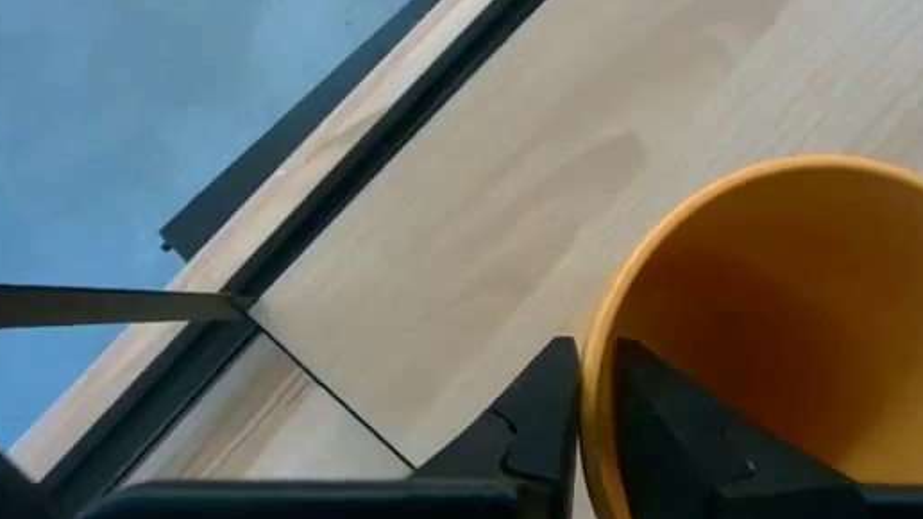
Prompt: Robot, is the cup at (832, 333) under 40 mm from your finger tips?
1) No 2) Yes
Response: 1) No

